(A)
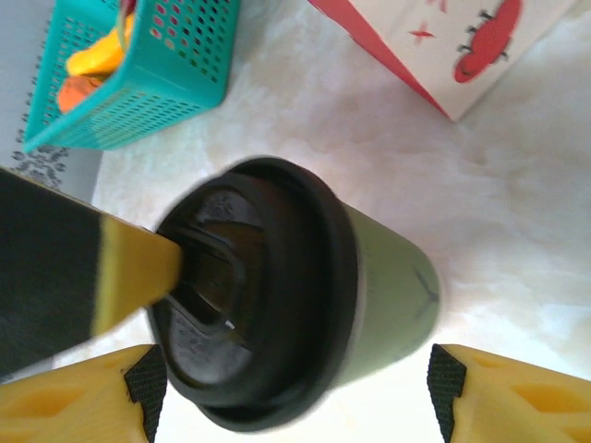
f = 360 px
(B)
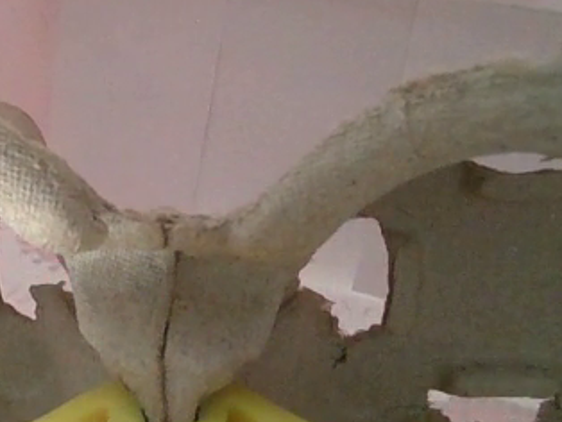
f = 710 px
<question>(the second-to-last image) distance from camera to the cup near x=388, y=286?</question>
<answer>Maybe 13.3 cm.</answer>
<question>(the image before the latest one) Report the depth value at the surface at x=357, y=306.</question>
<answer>The depth is 10.0 cm.</answer>
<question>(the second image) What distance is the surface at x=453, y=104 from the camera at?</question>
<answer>That's 7.5 cm.</answer>
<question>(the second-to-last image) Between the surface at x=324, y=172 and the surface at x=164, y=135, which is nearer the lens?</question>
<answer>The surface at x=324, y=172.</answer>
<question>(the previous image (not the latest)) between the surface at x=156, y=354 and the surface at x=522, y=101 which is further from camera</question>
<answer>That would be the surface at x=522, y=101.</answer>
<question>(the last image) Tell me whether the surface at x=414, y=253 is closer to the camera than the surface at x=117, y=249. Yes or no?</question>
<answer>No</answer>
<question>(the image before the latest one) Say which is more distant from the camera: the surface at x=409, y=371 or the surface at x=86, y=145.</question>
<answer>The surface at x=86, y=145 is farther.</answer>
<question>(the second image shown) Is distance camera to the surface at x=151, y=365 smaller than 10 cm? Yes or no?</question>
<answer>Yes</answer>
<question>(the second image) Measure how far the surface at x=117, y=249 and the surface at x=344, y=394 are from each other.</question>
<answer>Straight line: 4.5 cm.</answer>
